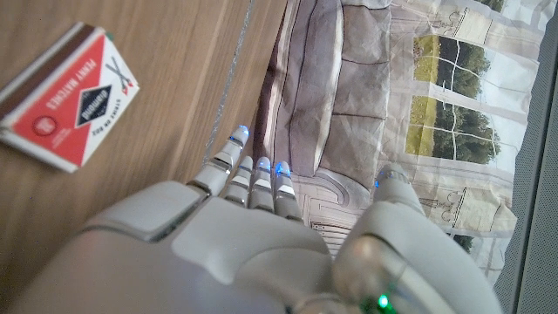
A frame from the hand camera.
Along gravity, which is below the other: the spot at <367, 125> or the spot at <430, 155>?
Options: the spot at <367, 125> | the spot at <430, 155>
the spot at <367, 125>
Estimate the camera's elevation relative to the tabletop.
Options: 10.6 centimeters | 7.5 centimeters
10.6 centimeters
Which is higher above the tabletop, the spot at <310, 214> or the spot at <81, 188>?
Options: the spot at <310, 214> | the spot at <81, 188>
the spot at <310, 214>
